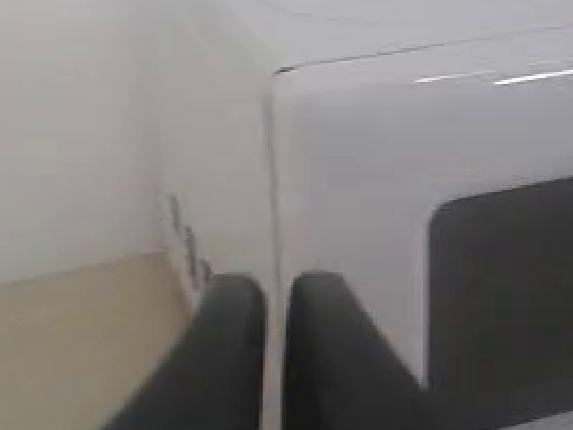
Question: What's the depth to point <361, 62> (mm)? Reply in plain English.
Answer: The camera is separated from point <361, 62> by 382 mm.

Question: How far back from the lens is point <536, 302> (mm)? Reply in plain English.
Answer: Point <536, 302> has a depth from the camera of 443 mm.

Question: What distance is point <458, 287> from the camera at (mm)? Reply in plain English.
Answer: In camera coordinates, point <458, 287> has a depth of 424 mm.

